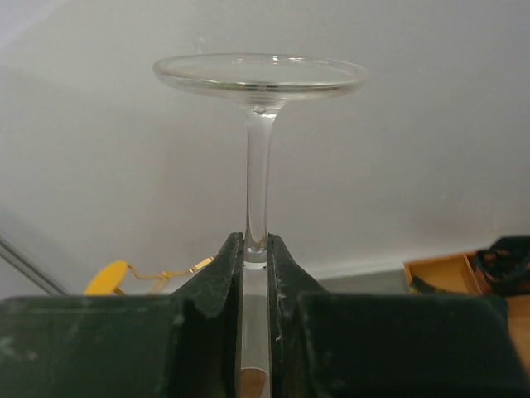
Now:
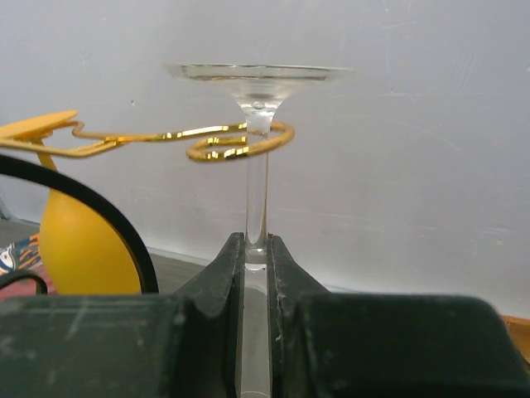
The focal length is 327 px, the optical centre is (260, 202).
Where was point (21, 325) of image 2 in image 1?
on the gripper
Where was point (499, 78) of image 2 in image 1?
[351, 149]
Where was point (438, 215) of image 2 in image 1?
[357, 218]
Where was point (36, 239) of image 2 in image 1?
hidden
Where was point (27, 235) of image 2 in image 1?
hidden
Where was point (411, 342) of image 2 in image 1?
on the gripper
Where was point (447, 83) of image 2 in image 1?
[328, 157]
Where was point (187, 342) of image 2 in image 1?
on the gripper
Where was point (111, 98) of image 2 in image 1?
[137, 212]
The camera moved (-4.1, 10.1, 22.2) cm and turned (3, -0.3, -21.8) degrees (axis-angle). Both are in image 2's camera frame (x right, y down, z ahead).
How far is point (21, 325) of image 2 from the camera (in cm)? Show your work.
Match in image 1: it moves with the camera, so can't triangulate
Depth by eye ~ 3.2 cm
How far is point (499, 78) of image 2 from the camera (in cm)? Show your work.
Match in image 1: (351, 149)
Lens distortion: small
Corrected for the turn = (351, 149) rotated by (-3, 0.3, 21.8) degrees = (362, 204)
Parallax in x = 362 - 499 = -137 px
Pixels from centre = 362 - 260 = 102 px
Depth = (focal length * move right - pixels from centre * move ahead) / parallax = (327 * (-4.1) - 102 * 22.2) / (-137) = (-1340.7 - 2264.4) / (-137) = -3605.1 / (-137) = 26.3 cm
